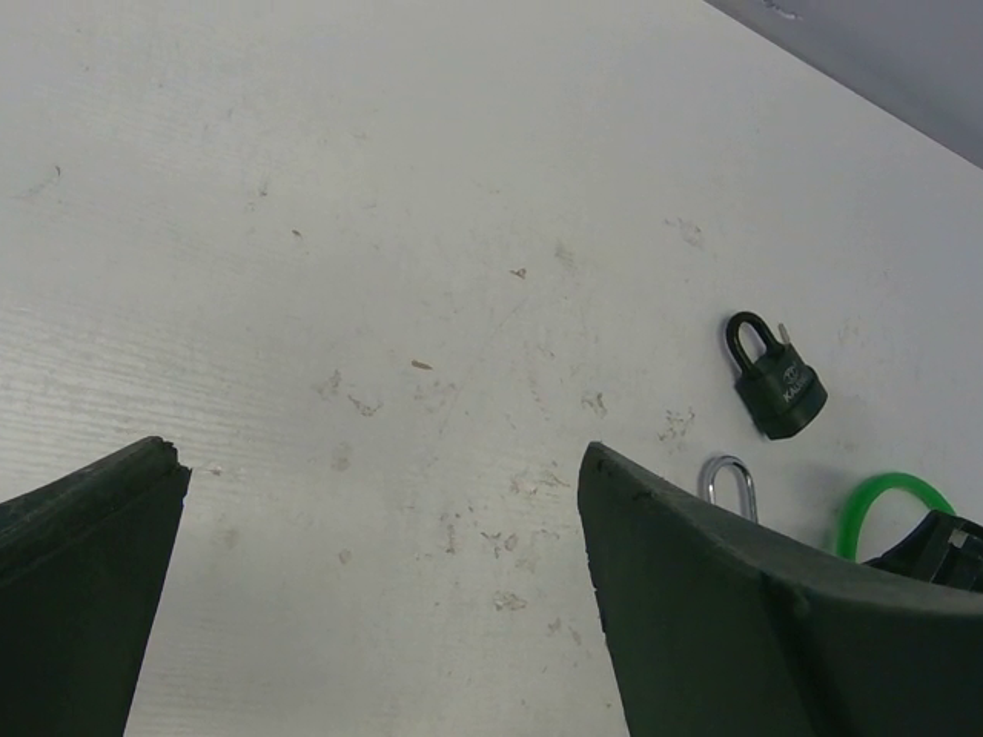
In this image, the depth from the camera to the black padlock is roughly 45.6 cm.
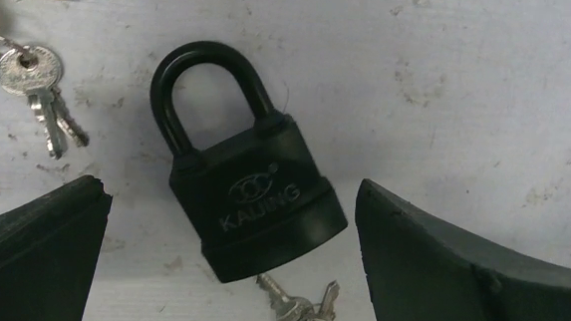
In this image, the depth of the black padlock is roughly 15.7 cm.
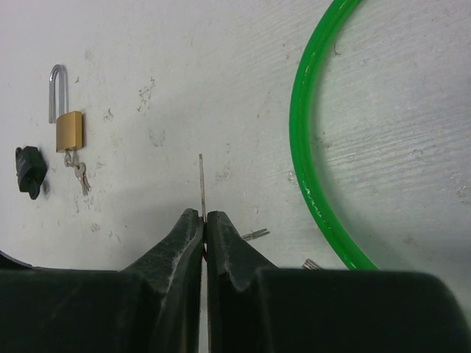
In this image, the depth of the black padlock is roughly 46.3 cm.
